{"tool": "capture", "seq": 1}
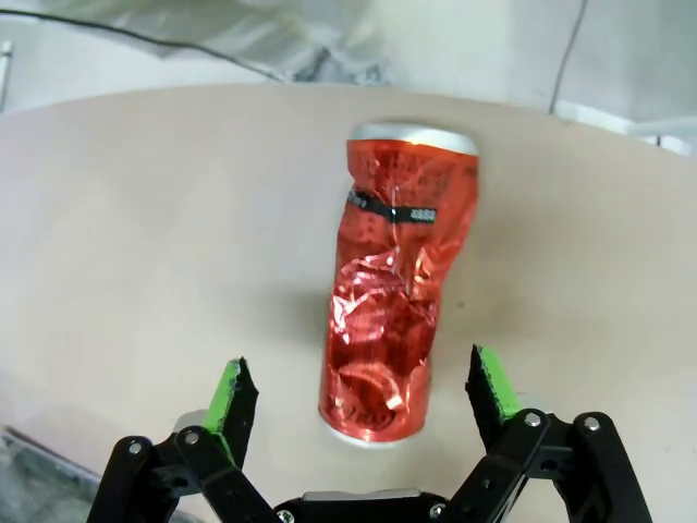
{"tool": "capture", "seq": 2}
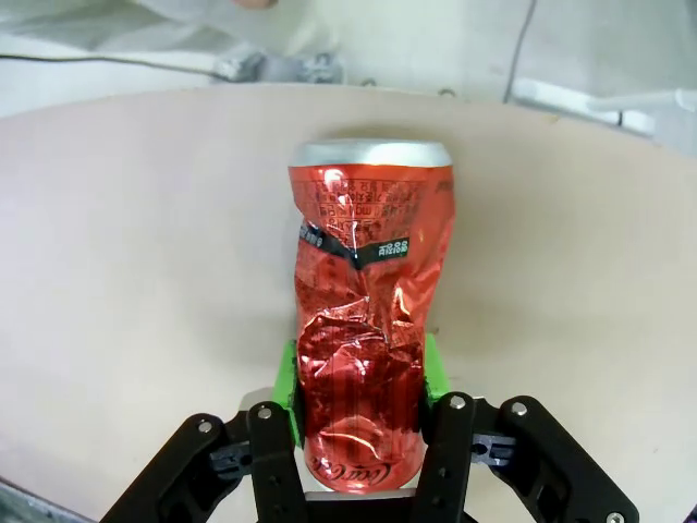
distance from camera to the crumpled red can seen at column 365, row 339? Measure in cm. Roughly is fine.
12 centimeters.
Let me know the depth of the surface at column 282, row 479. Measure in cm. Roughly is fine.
8 centimeters.
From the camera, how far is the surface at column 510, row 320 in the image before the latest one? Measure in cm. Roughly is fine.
18 centimeters.
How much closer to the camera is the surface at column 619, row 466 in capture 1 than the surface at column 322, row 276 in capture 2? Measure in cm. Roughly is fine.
4 centimeters.
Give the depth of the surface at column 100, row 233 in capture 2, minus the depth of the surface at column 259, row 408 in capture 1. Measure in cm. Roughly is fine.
-6 centimeters.
